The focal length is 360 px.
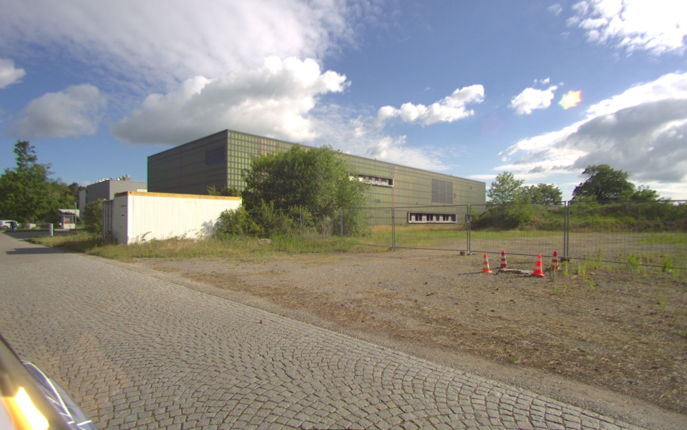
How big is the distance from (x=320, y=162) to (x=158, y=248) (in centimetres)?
1191

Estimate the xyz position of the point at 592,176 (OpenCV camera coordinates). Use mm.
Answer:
(55218, -7841, 77413)

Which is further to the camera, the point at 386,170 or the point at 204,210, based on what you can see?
the point at 386,170

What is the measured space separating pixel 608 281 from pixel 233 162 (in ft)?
111

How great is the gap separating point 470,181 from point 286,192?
207ft

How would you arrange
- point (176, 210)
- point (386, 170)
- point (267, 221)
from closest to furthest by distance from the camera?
point (176, 210) < point (267, 221) < point (386, 170)

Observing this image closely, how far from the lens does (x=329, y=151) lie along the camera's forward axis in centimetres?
2417

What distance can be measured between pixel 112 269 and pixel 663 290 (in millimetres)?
13735

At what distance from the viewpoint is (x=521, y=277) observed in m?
8.45

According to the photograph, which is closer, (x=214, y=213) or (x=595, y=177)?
(x=214, y=213)

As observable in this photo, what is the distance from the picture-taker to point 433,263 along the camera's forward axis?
11386 mm

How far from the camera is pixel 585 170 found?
251ft

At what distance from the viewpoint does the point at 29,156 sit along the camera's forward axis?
191 ft

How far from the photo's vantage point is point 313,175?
81.1 feet

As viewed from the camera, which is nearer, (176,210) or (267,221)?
(176,210)

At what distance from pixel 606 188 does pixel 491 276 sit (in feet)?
265

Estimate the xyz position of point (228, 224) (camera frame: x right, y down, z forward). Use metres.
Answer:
(-6.34, 0.60, 20.58)

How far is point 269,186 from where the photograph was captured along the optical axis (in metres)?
25.3

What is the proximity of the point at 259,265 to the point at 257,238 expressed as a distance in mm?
8597

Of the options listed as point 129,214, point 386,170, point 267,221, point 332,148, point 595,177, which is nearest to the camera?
point 129,214

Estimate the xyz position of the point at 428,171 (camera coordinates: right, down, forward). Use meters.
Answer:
(16.39, -7.39, 65.03)

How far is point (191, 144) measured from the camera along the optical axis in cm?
4197

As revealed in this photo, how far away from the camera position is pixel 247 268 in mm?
10646
